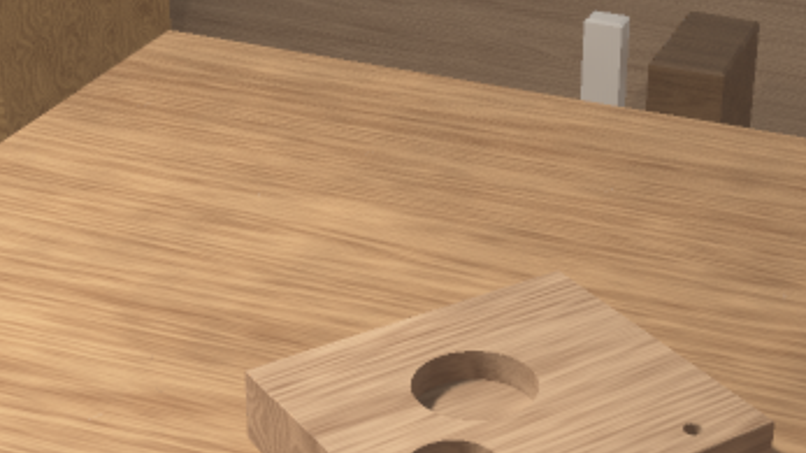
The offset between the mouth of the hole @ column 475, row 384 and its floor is 1.4 cm.
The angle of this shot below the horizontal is 28 degrees.
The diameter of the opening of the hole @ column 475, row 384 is 5.3 cm.
